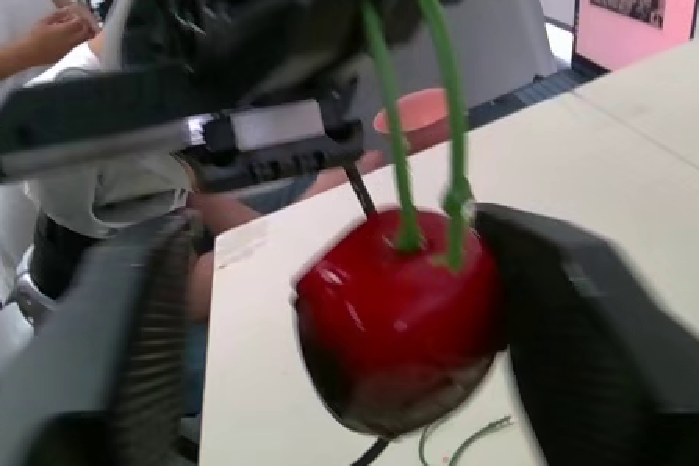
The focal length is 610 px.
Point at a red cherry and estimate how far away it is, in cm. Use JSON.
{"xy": [401, 338], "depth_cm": 7.8}
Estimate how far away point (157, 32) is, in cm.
13.2
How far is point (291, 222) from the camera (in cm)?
63.9
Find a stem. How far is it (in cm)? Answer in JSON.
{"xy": [408, 238], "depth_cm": 8.3}
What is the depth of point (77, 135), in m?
0.11
